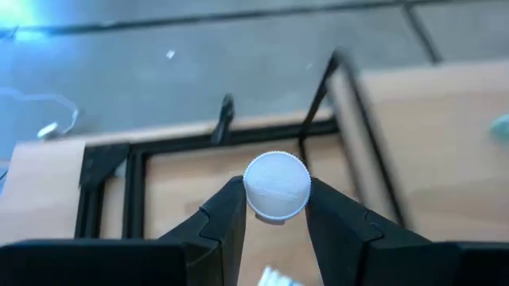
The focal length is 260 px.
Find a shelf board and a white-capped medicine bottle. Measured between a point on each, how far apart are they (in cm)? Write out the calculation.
Shelf board: pixel (434, 135), depth ≈ 22.4 cm
White-capped medicine bottle: pixel (275, 184), depth ≈ 9.9 cm
Gap across the image ≈ 15.1 cm
Depth gap = 22.4 - 9.9 = 12.5 cm
Straight-line distance = √(gap across the image² + depth gap²) = √(15.1² + 12.5²) = 19.6 cm
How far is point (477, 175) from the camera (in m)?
0.209
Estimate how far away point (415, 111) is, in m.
0.235
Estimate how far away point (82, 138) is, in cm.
37.9
